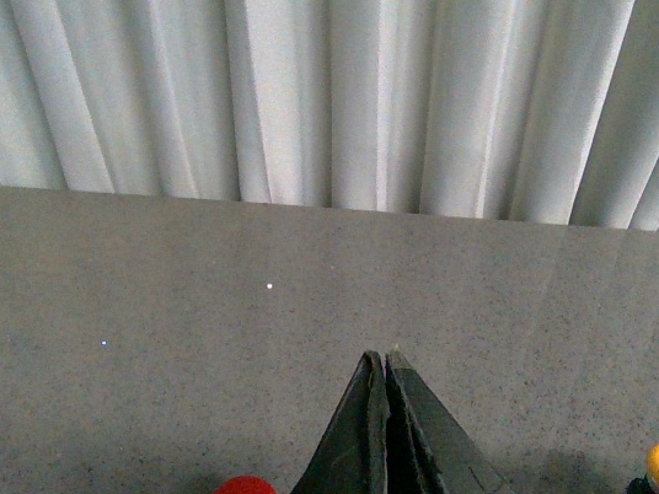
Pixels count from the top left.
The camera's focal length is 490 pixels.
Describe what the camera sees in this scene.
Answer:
A mostly bare, speckled grey-brown surface stretches back to a pale pleated curtain. The dark tips of a gripper point into the view from the bottom. A rounded red object and a yellow-orange and dark object are partly visible at the lower edge and lower right corner.
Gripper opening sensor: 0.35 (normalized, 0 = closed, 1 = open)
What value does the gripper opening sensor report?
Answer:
The gripper opening sensor reports 0.35 on its normalized scale.
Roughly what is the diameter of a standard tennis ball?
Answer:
About 6.7 centimetres
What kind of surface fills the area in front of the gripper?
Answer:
A flat, speckled grey-brown surface
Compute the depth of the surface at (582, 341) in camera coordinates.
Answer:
about 471mm
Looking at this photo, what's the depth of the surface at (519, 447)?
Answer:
about 364mm
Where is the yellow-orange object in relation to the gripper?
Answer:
The yellow-orange object is to the right of the gripper.
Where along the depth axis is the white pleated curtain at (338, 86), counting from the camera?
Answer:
about 626mm
